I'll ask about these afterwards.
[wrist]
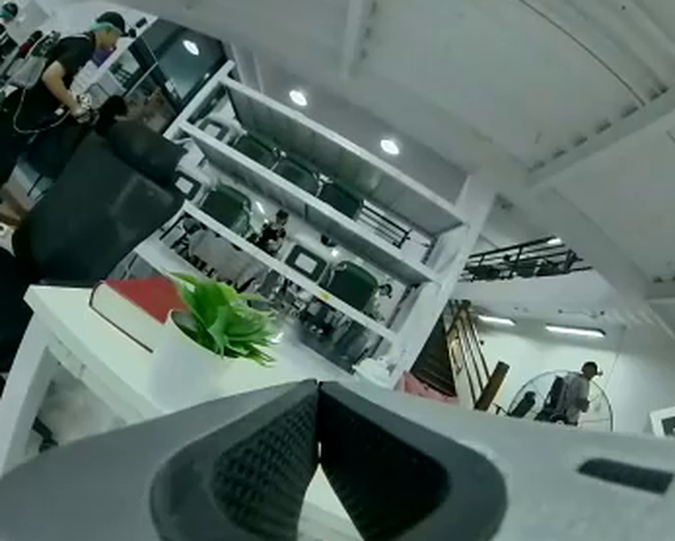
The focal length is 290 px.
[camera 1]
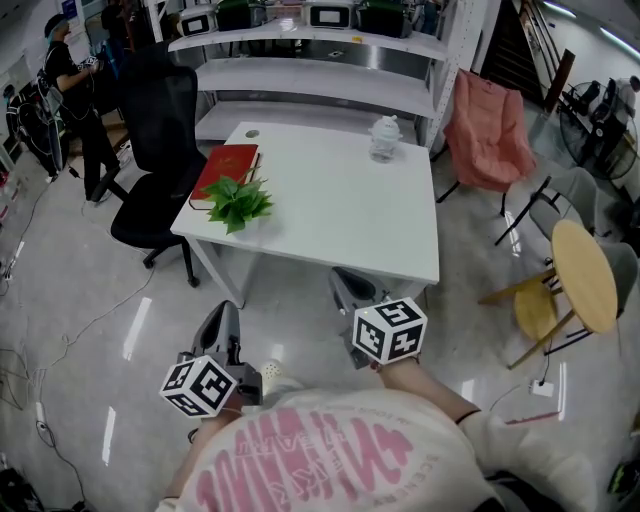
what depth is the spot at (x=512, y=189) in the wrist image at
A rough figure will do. 2.3m
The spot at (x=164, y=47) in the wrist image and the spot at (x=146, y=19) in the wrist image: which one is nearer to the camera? the spot at (x=146, y=19) in the wrist image
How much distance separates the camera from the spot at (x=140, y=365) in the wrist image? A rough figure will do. 0.3m
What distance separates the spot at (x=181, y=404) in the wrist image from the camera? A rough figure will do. 0.3m
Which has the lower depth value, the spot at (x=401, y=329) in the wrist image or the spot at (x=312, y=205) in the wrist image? the spot at (x=312, y=205) in the wrist image
